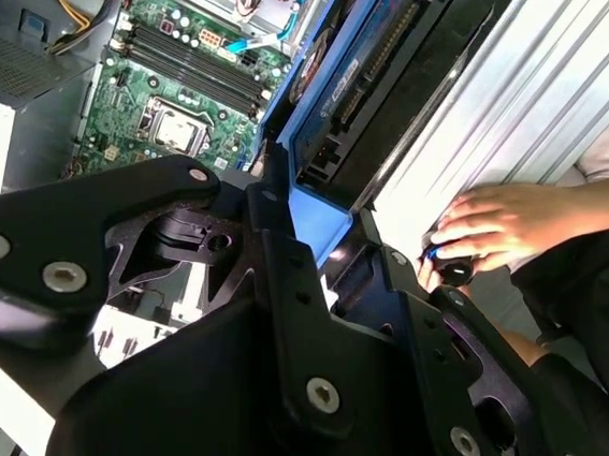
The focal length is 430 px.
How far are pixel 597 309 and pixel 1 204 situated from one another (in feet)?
2.721

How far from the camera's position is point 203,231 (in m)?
0.107

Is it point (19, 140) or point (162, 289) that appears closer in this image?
point (19, 140)

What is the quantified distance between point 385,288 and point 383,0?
3.39 inches

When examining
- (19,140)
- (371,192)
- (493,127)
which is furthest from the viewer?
(493,127)

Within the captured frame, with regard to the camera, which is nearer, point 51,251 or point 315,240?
point 51,251

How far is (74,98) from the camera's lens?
15.78 inches

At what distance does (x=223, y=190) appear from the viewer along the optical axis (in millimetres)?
114

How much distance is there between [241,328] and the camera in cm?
7.8

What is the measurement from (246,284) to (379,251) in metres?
0.049

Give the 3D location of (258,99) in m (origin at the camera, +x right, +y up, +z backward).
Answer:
(-0.047, 0.131, -0.428)

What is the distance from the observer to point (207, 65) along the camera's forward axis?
408mm

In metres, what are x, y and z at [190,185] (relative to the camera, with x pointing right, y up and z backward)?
(-0.027, 0.010, -0.100)

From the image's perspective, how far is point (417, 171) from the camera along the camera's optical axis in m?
0.506

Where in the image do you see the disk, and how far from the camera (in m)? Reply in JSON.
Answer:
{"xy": [381, 68], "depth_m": 0.128}

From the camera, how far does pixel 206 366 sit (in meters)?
0.068

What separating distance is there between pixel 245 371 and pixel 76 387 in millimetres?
25

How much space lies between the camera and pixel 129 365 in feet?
0.206
